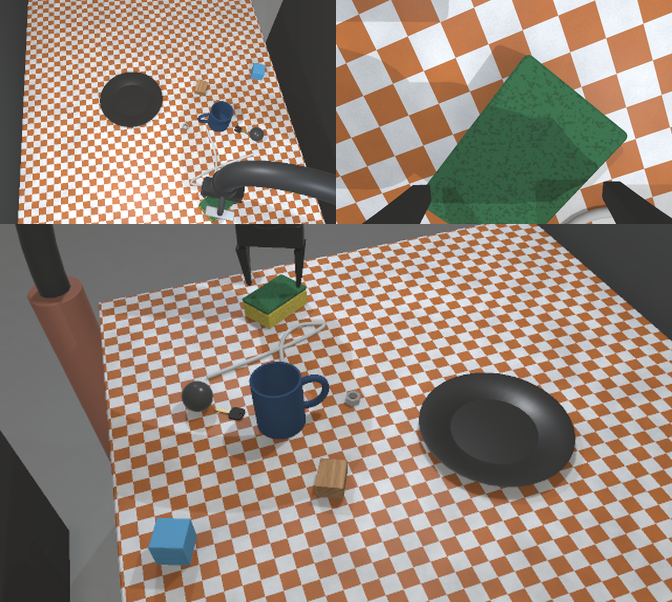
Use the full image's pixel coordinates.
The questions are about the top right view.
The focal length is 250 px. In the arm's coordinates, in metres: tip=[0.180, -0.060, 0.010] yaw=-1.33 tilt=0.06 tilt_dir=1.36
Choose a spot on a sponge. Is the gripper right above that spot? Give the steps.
Sponge: at (522, 160)
Spot straight below the gripper: (518, 174)
Error right in the image ≈ 0.002 m
Error up in the image ≈ 0.008 m
Image right, in the arm's axes = (cos(yaw), sin(yaw)) = (cos(-1.33), sin(-1.33)) = (0.238, -0.971)
Image up, in the arm's axes = (-sin(yaw), cos(yaw)) = (0.971, 0.238)
Move = error right × image right + error up × image up = 0.002 × (0.238, -0.971) + 0.008 × (0.971, 0.238) = (0.008, 0.000) m
Target = tip + move = (0.180, -0.060) + (0.008, 0.000) = (0.188, -0.060) m
Distance to move = √(0.008² + 0.000²) = 0.008 m
Lined up (within 0.02 m)? 0.008 < 0.02, so yes
